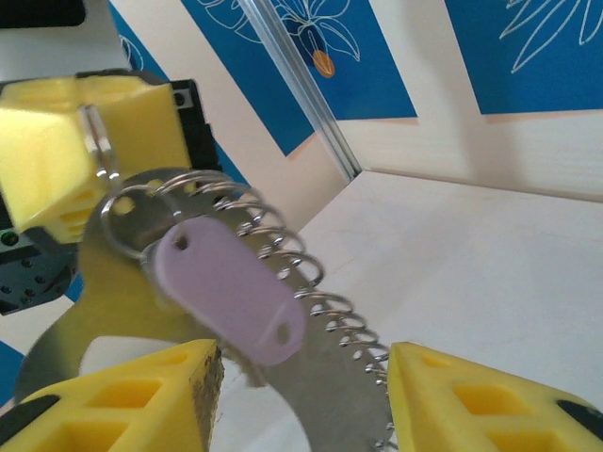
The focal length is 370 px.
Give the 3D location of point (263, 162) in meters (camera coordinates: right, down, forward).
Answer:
(-0.081, -0.143, 0.832)

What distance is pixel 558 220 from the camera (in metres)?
0.494

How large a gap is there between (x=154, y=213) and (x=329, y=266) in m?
0.603

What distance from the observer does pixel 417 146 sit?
706mm

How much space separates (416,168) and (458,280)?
1.027ft

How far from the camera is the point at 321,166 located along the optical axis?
0.912 meters

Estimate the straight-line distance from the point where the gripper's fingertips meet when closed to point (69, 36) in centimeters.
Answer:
15.7

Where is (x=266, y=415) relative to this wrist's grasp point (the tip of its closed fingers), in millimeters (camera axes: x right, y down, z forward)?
(-48, 230, 417)

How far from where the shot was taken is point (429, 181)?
28.44 inches

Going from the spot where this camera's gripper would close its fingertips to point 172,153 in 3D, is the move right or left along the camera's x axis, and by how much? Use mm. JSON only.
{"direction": "left", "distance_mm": 38}

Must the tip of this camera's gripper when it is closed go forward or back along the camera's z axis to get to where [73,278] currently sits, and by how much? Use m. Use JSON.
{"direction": "forward", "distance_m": 0.145}

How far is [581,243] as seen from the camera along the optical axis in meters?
0.453

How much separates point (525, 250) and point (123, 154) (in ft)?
1.729

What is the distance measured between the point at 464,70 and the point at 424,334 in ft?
1.210

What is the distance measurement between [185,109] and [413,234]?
0.525 meters

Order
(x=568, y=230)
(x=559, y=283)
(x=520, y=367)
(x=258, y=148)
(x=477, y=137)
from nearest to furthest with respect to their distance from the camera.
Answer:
(x=520, y=367)
(x=559, y=283)
(x=568, y=230)
(x=477, y=137)
(x=258, y=148)

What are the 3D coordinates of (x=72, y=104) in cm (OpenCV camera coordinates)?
(-6.0, -3.2, 9.7)

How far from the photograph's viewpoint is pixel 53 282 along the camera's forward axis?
0.234m

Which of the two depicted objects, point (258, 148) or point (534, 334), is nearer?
point (534, 334)

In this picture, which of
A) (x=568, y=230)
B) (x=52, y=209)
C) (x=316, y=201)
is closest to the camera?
(x=52, y=209)

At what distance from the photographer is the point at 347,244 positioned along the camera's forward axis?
71.0 cm

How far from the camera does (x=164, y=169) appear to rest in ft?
0.316

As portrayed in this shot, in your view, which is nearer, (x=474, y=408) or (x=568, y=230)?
(x=474, y=408)

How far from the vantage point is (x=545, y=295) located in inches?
16.90

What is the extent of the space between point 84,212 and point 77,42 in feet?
0.321

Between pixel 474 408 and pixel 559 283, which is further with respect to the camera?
pixel 559 283

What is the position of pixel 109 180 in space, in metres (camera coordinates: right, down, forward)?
(-0.045, -0.011, 0.087)
